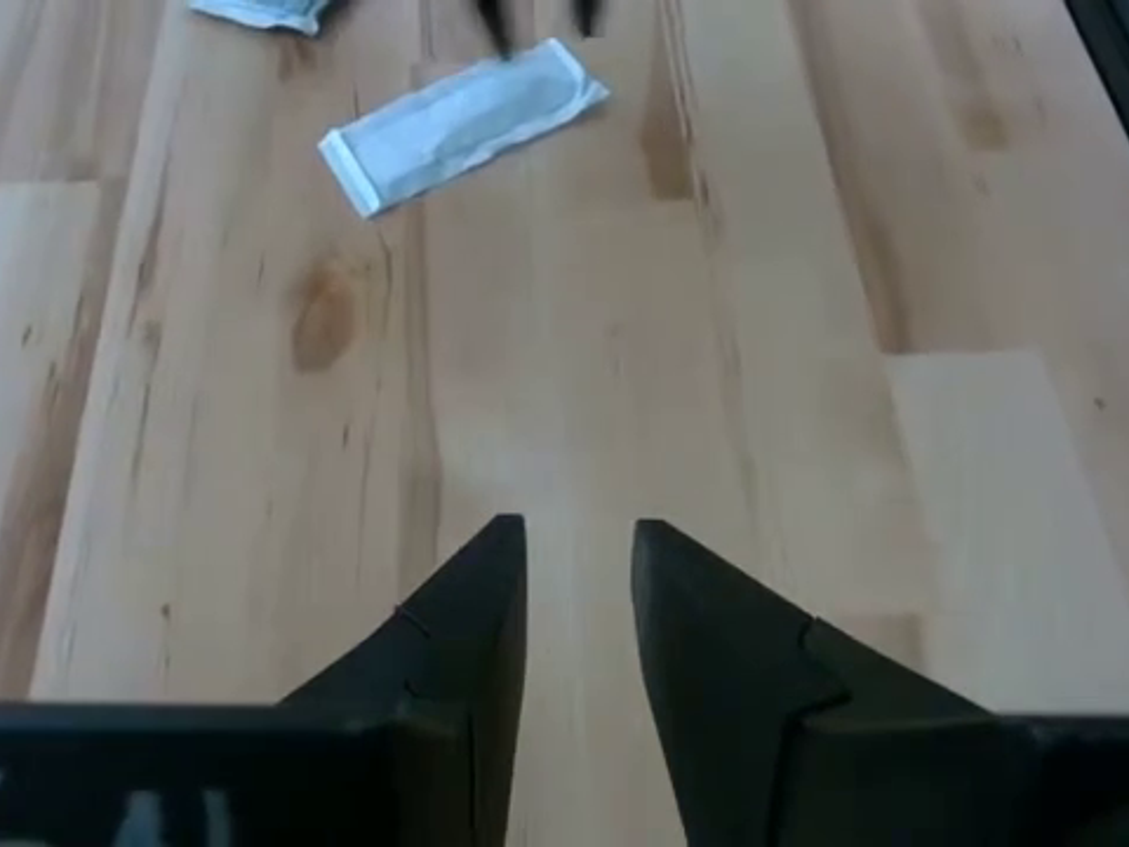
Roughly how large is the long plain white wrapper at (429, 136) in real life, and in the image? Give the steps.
Actual span: about 9.1 cm
Edge pixels: (339, 179), (582, 66)
Span in the image = sqrt((582 - 339)^2 + (179 - 66)^2) = 268 px
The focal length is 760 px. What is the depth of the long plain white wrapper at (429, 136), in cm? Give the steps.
Distance from the camera = focal length * actual span / span in the image = 760 * 9.1 / 268 = 25.8 cm
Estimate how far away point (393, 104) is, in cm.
25.3
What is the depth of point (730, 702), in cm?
7.2
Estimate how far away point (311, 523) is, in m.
0.195
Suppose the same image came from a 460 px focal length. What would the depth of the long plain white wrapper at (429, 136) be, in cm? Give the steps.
Distance from the camera = focal length * actual span / span in the image = 460 * 9.1 / 268 = 15.6 cm
